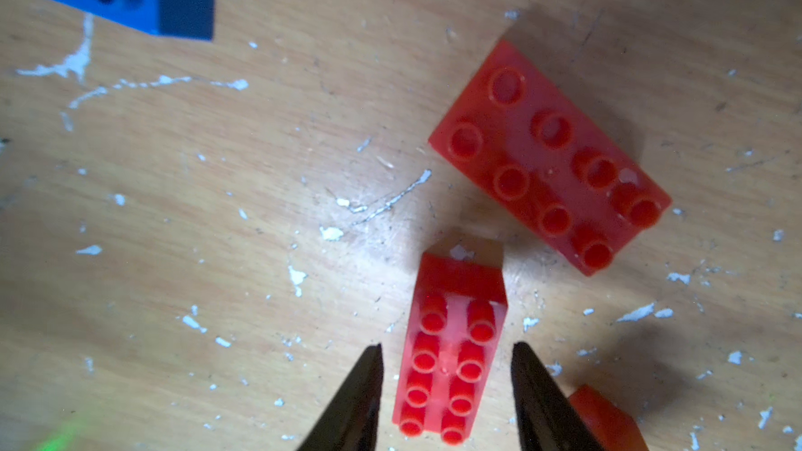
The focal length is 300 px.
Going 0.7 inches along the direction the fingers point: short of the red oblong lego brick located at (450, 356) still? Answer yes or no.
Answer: no
